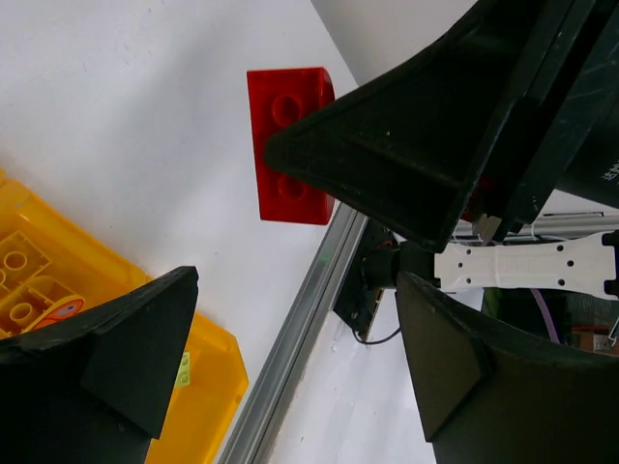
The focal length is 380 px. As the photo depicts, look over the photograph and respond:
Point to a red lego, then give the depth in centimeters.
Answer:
(286, 108), 15.2 centimeters

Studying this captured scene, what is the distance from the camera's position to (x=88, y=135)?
0.325 m

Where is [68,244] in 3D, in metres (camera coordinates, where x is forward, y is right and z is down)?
(0.272, -0.174, 0.006)

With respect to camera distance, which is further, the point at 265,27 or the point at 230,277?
the point at 265,27

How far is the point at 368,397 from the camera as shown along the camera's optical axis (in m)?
0.624

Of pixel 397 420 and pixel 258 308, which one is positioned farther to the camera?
pixel 397 420

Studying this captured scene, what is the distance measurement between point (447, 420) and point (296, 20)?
57.1 cm

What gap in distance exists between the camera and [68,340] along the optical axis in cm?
7.6

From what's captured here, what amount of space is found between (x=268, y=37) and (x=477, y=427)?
521 mm

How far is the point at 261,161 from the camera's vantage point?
0.533ft

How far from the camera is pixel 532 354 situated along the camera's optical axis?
0.067 meters

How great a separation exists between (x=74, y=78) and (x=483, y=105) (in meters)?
0.337

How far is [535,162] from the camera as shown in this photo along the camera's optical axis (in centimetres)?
11.5

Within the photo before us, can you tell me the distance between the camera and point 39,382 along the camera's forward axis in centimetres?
6.4

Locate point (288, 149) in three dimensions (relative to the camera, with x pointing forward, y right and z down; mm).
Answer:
(149, -8, -34)

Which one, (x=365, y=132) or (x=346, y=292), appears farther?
(x=346, y=292)

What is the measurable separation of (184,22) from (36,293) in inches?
12.07

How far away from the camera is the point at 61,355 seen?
7.0 cm
